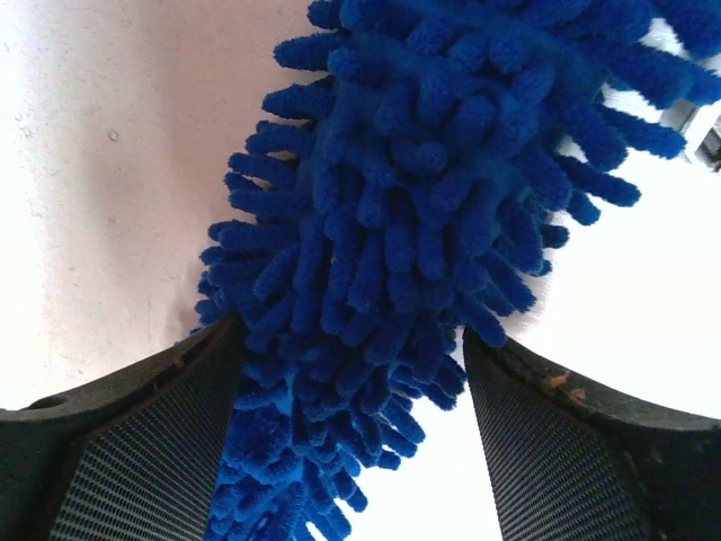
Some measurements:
Tell me how far into the scene the spot at pixel [20, 484] sits, measured from the camera.
[A] 9.0 cm
[B] 5.6 cm
[C] 3.5 cm
[D] 14.3 cm
[B]
Which lies at the greater depth: the spot at pixel [149, 193] or the spot at pixel [429, 299]?
[A] the spot at pixel [149, 193]
[B] the spot at pixel [429, 299]
[A]
Checking: how far is the spot at pixel [542, 522] from my camera right now?
[A] 5.6 cm
[B] 8.6 cm
[B]
Is the spot at pixel [130, 520] less than 3.3 cm from the camera?
[A] Yes
[B] No
[B]
In terms of depth, which comes first from the camera: the spot at pixel [144, 320] or the spot at pixel [330, 498]?
[A] the spot at pixel [330, 498]
[B] the spot at pixel [144, 320]
[A]
What's the 3D distance the spot at pixel [542, 522] to the spot at pixel [149, 193]?
[A] 10.2 cm
[B] 16.3 cm
[B]
